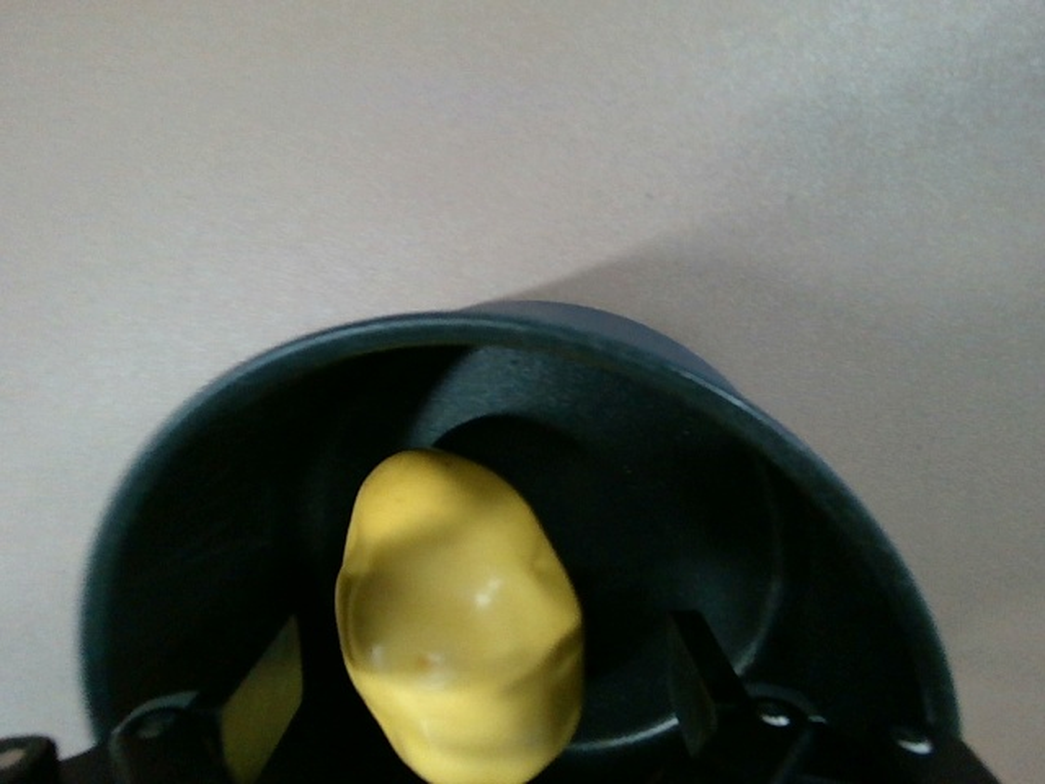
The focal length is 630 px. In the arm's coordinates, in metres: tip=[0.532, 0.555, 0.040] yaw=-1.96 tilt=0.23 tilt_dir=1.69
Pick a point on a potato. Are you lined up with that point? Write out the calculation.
Potato: at (459, 614)
Spot straight below the gripper: (484, 624)
Error right in the image ~ -0.002 m
Error up in the image ~ 0.010 m
Image right, in the arm's axes = (cos(yaw), sin(yaw)) = (cos(-1.96), sin(-1.96)) = (-0.379, -0.925)
Image up, in the arm's axes = (-sin(yaw), cos(yaw)) = (0.925, -0.379)
Move = error right * image right + error up * image up = -0.002 * (-0.379, -0.925) + 0.010 * (0.925, -0.379) = (0.010, -0.002) m
Target = tip + move = (0.532, 0.555) + (0.010, -0.002) = (0.542, 0.553) m
Length of the move = sqrt(0.010**2 + (-0.002)**2) = 0.010 m
Lined up (within 0.02 m)? 0.010 < 0.02, so yes
